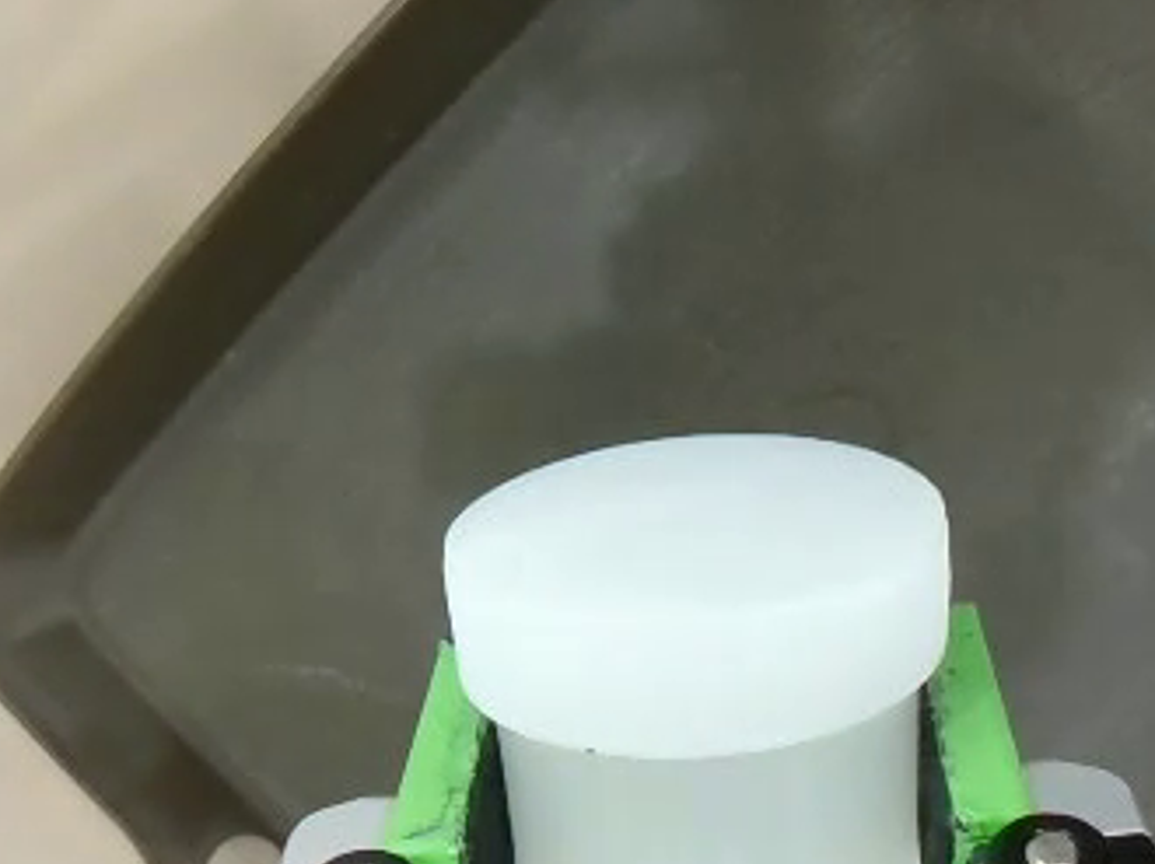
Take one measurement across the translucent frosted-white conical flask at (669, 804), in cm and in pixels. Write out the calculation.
Actual size ≈ 4.2 cm
Edge pixels: (507, 806), (913, 802)
Size in the image = √((913 - 507)² + (806 - 802)²) = 406 px
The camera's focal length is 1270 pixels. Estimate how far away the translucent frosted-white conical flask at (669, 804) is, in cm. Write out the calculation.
Distance = focal length × actual size / size in the image = 1270 × 4.2 / 406 = 13.1 cm
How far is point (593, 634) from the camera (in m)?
0.115
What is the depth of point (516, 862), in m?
0.127
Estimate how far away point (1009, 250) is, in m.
0.265
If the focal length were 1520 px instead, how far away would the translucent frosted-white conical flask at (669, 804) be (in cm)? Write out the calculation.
Distance = focal length × actual size / size in the image = 1520 × 4.2 / 406 = 15.7 cm
